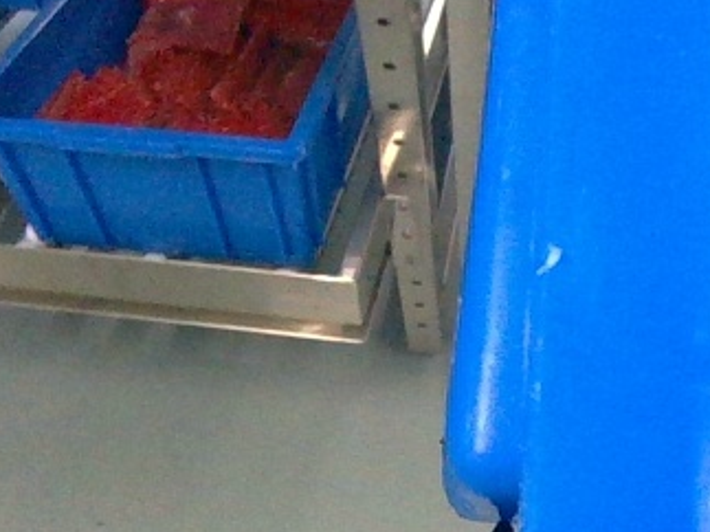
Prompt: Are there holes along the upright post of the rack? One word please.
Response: Yes

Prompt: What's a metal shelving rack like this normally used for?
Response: It's normally used for storing bins, parts and other goods off the floor.

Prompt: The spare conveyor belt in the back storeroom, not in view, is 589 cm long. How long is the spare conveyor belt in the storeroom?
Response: The spare conveyor belt is 589 cm long.

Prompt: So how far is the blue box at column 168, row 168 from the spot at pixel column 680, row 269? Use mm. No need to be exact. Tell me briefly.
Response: Straight line: 937mm.

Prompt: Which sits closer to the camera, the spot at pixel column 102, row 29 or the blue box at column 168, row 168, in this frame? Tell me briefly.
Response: Pretty sure it's the blue box at column 168, row 168.

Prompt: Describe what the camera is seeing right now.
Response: A blue plastic bin holding red, translucent-looking pieces sits on a low shelf of a pale metal rack. A large, smooth blue object fills the right side of the view, close to the camera. The floor below is a plain grey-green.

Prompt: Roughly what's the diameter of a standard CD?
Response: About 12 cm

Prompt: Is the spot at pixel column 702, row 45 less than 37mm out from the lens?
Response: no

